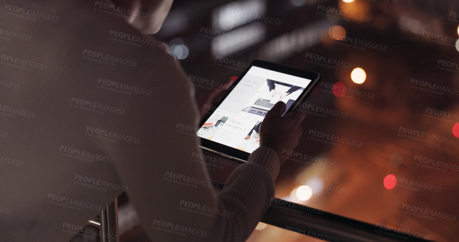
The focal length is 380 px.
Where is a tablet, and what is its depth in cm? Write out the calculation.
Location: (252, 106)
Edges: (204, 149), (301, 69)
Size in pixels = √((301 - 204)² + (149 - 69)²) = 126 px
Real size ≈ 21.0 cm
Depth = focal length · real size / size in pixels = 380 · 21.0 / 126 = 63.3 cm
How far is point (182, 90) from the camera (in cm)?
42.1
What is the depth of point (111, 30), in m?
0.413
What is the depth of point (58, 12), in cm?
41.6
